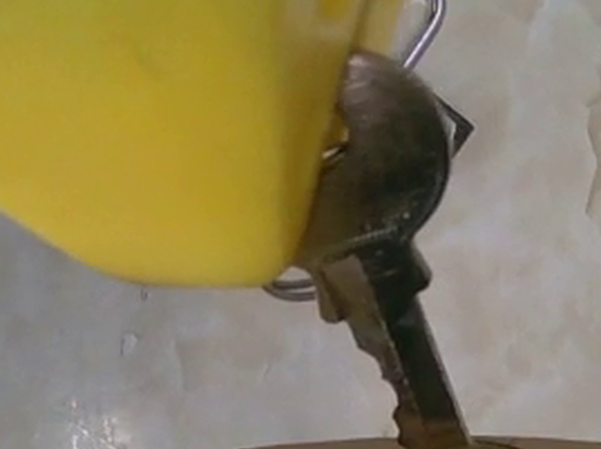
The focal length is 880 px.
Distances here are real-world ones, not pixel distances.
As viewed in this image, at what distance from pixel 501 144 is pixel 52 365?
0.486ft

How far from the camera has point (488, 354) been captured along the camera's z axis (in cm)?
27.9

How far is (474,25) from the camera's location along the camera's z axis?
0.272 m

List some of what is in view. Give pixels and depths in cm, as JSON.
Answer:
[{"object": "small pale-metal key", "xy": [398, 338], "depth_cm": 7.5}]

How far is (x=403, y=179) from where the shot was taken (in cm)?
6.9

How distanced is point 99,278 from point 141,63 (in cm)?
21.3

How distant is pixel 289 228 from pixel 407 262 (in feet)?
0.044

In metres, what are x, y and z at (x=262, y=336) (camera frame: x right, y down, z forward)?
(-0.011, 0.033, 0.264)

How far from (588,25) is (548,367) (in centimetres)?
11.3

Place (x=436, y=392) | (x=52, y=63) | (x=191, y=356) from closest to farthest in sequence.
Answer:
(x=52, y=63)
(x=436, y=392)
(x=191, y=356)

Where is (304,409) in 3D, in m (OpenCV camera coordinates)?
(0.002, 0.056, 0.267)

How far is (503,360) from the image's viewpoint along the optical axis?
0.918 ft

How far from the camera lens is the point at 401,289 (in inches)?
2.90

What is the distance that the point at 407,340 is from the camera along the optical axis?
0.076m

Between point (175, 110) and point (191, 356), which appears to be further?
point (191, 356)

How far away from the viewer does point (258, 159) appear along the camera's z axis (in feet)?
0.179

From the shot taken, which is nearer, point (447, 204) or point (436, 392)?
point (436, 392)

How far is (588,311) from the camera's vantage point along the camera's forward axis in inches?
11.23
